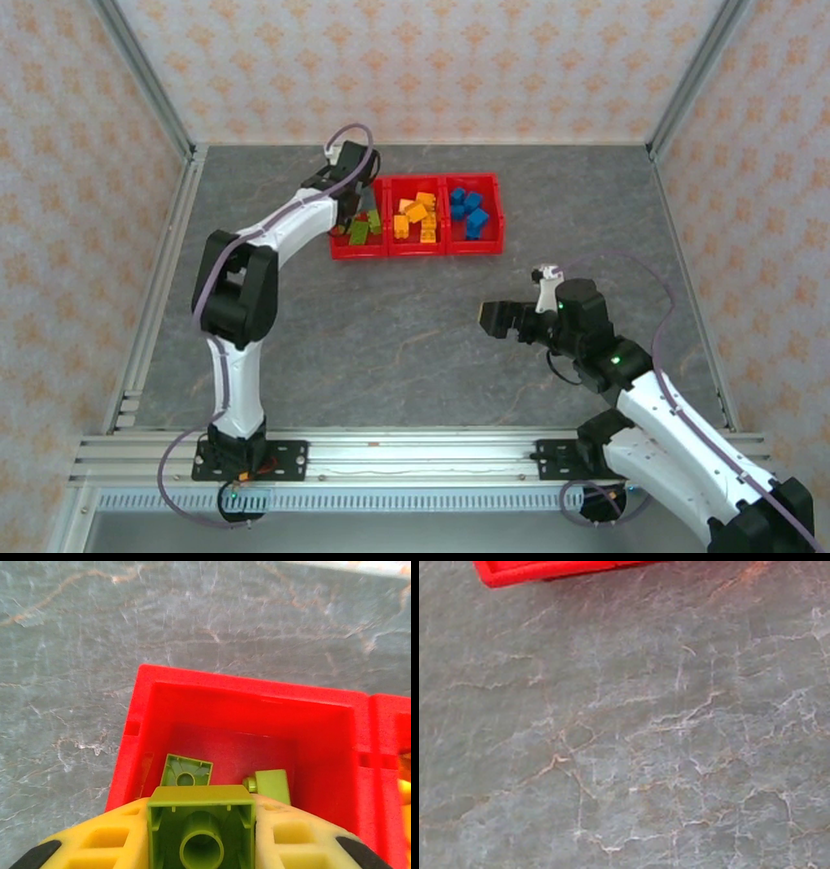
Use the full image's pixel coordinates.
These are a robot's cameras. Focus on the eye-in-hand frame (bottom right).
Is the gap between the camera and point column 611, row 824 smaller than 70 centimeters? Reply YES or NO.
YES
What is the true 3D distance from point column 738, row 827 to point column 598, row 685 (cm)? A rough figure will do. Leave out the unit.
14
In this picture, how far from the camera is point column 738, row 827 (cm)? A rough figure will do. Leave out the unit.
26
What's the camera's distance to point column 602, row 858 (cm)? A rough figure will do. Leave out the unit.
31
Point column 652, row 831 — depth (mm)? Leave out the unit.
295
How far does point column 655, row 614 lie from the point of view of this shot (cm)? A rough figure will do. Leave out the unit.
36
